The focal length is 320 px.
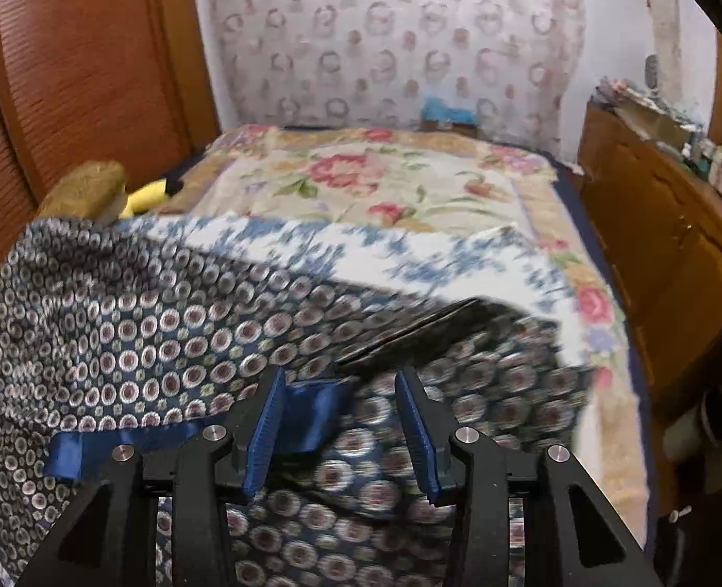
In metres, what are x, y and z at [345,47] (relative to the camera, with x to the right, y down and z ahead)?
(-0.067, -1.443, 1.454)

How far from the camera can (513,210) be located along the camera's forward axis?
813 mm

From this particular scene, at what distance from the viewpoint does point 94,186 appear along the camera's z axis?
286mm

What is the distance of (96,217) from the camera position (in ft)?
0.964

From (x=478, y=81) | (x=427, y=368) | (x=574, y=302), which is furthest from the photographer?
(x=478, y=81)

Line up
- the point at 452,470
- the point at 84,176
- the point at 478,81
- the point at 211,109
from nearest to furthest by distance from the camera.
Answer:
the point at 452,470 < the point at 84,176 < the point at 478,81 < the point at 211,109

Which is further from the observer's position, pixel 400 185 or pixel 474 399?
pixel 400 185

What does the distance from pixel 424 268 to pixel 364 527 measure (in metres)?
0.192

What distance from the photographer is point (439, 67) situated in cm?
144.4

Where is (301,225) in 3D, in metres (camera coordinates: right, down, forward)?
(-0.058, -0.067, 0.302)

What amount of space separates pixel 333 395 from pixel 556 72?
2.025m

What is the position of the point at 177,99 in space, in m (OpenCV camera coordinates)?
(-0.749, -0.814, 0.977)

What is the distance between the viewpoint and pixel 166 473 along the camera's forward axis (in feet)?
0.195

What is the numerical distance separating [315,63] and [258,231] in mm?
1843

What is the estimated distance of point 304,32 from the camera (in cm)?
140.8

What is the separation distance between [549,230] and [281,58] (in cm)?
183.1

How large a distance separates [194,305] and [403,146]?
109.3 cm

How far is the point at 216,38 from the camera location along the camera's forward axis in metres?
1.451

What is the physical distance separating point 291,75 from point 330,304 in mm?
2018

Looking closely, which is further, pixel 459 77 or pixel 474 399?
pixel 459 77

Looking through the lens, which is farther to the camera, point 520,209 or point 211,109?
point 211,109

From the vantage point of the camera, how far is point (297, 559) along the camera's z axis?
4.46 inches

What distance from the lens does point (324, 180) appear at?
3.070ft
